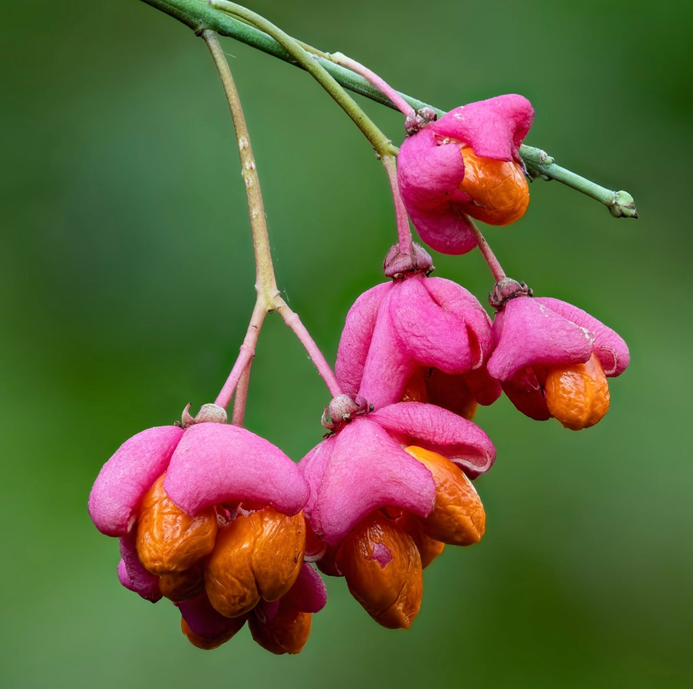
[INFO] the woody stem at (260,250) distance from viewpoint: 0.10 metres
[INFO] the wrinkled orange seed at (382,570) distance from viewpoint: 0.09 metres
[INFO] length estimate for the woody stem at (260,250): 0.03 metres
